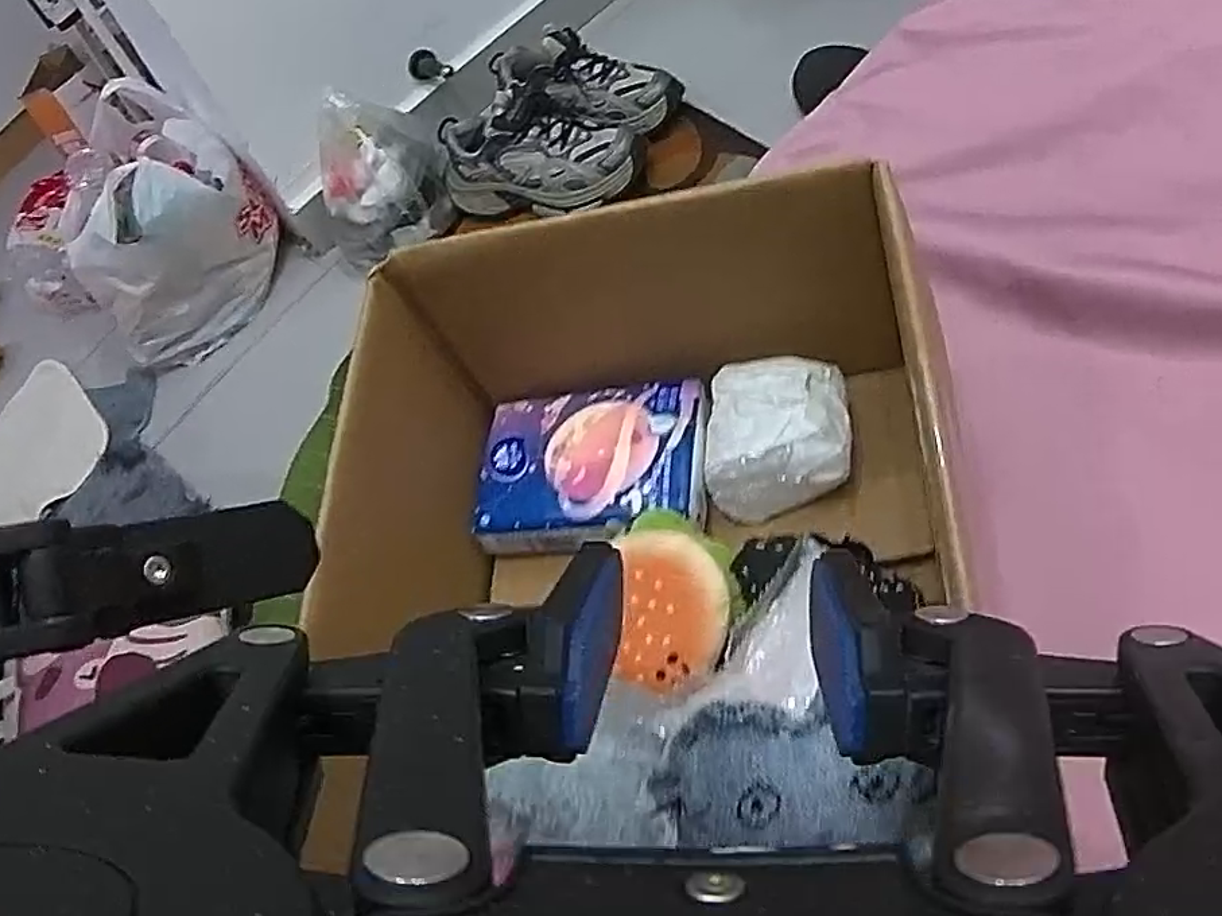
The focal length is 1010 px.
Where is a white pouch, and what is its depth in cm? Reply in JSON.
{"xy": [778, 438], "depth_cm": 29.2}
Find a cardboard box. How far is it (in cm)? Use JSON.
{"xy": [633, 276], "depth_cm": 29.9}
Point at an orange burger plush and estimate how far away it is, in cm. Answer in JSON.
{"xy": [674, 620], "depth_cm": 26.7}
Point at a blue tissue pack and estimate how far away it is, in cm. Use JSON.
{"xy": [586, 458], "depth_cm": 31.0}
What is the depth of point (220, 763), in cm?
6.5
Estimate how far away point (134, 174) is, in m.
1.050
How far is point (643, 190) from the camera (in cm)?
116.0
